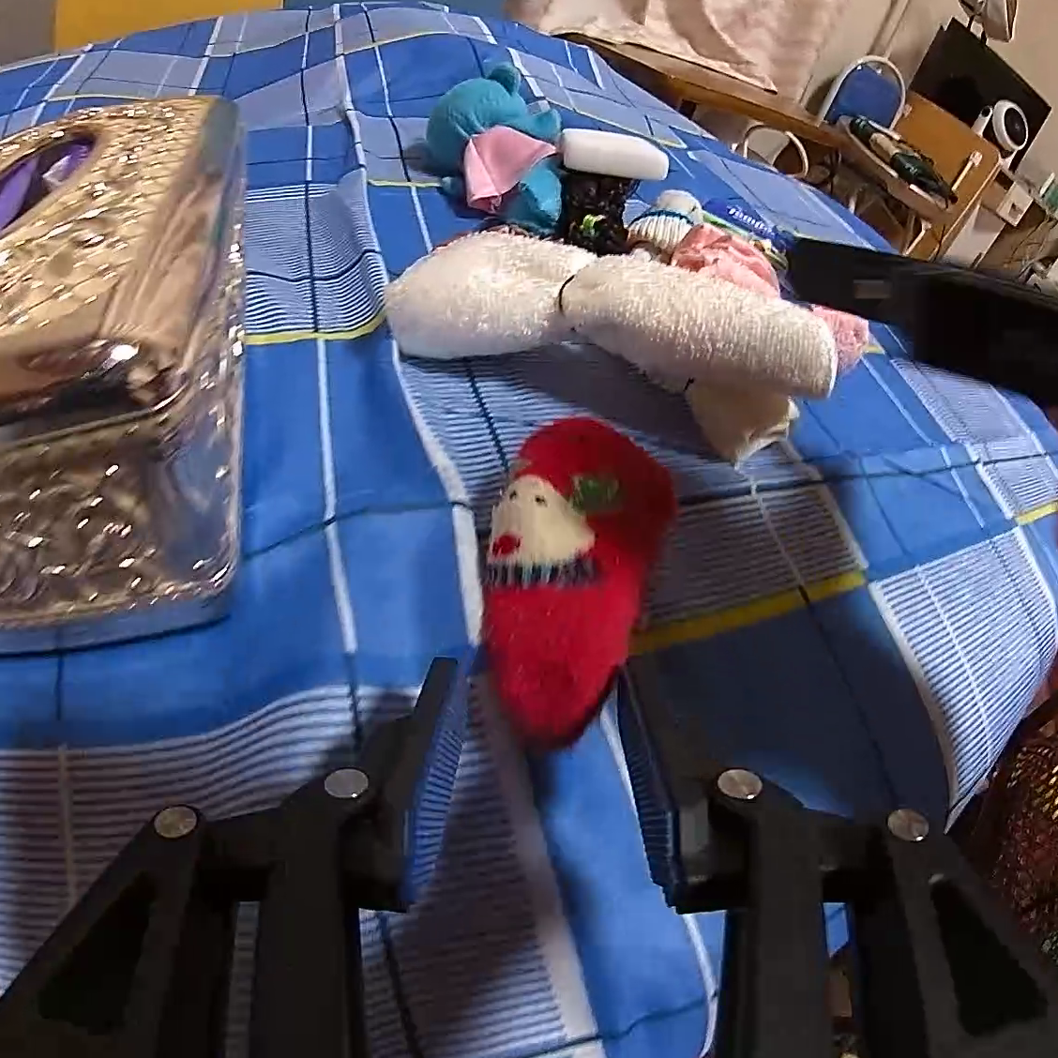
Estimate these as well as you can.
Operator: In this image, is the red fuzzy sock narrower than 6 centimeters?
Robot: yes
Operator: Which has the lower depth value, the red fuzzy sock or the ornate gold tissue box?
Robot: ornate gold tissue box
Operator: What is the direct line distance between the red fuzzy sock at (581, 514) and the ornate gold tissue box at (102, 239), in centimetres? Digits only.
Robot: 13.3
